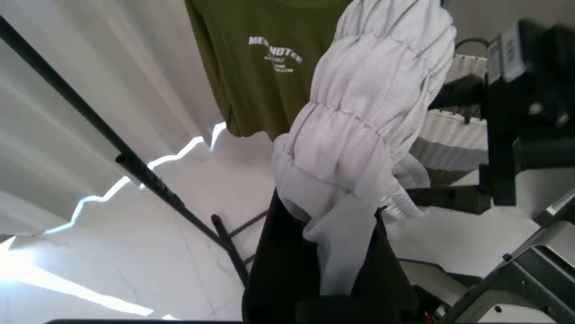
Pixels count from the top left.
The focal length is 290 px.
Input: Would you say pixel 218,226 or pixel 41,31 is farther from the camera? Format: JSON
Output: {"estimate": "pixel 218,226"}
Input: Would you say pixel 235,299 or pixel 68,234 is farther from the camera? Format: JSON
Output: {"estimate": "pixel 68,234"}
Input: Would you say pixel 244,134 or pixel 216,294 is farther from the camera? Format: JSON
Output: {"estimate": "pixel 216,294"}
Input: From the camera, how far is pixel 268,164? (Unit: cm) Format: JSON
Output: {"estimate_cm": 145.6}
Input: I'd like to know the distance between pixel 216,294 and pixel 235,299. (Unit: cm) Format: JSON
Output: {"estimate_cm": 8.6}
